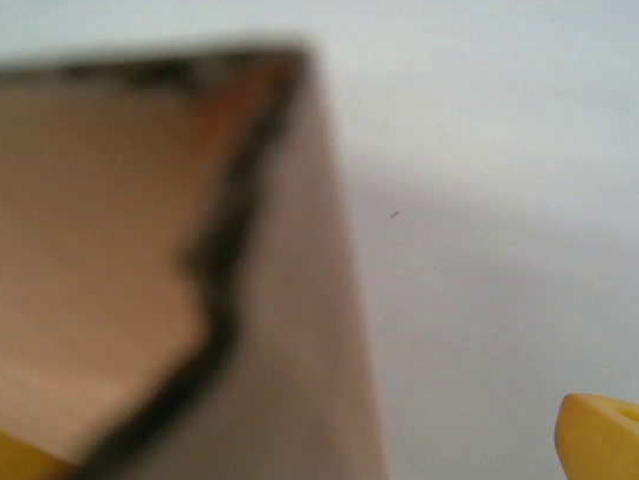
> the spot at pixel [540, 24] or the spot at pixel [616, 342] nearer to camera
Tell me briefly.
The spot at pixel [616, 342] is in front.
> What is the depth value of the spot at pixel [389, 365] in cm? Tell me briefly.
Depth: 19.8 cm.
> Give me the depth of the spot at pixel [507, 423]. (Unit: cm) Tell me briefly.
17.8 cm.
